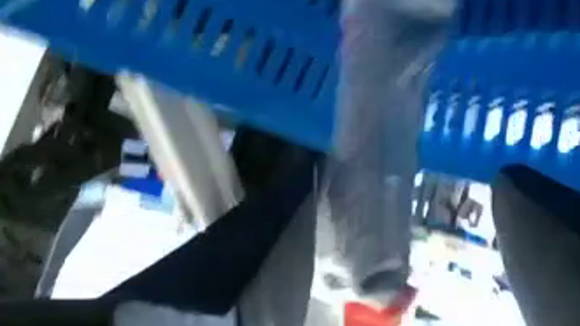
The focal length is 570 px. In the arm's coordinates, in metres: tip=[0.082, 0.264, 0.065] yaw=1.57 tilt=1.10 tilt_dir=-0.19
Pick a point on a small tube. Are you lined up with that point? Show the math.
Small tube: pixel (381, 83)
Where the gripper would land if lowered straight down: (402, 185)
Error right in the image ~ -0.011 m
Error up in the image ~ 0.007 m
Image right, in the arm's axes = (cos(yaw), sin(yaw)) = (cos(1.57), sin(1.57)) = (0.001, 1.000)
Image up, in the arm's axes = (-sin(yaw), cos(yaw)) = (-1.000, 0.001)
Move = error right * image right + error up * image up = -0.011 * (0.001, 1.000) + 0.007 * (-1.000, 0.001) = (-0.007, -0.011) m
New position = tip + move = (0.082, 0.264) + (-0.007, -0.011) = (0.075, 0.253) m
Length of the move = sqrt((-0.007)**2 + (-0.011)**2) = 0.013 m
Lined up (within 0.02 m)? 0.013 < 0.02, so yes
